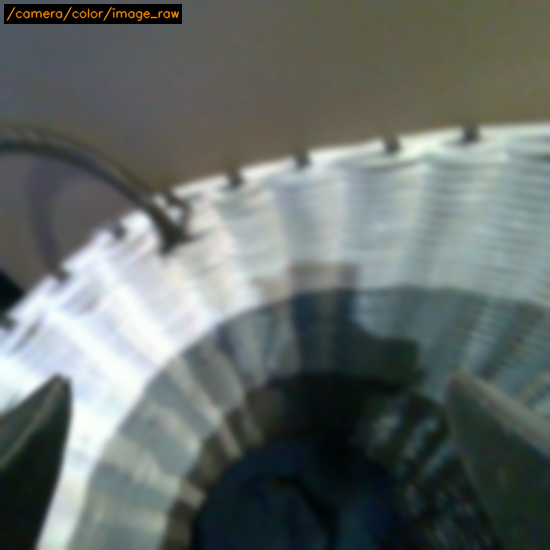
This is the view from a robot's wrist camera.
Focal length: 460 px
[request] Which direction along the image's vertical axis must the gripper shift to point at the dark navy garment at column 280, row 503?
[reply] down
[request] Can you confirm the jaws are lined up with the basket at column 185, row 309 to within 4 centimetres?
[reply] nope
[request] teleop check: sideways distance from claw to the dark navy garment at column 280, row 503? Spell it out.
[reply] right by six centimetres
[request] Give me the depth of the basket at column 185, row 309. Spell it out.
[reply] twenty-nine centimetres
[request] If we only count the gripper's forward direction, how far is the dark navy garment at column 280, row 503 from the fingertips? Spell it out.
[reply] nineteen centimetres
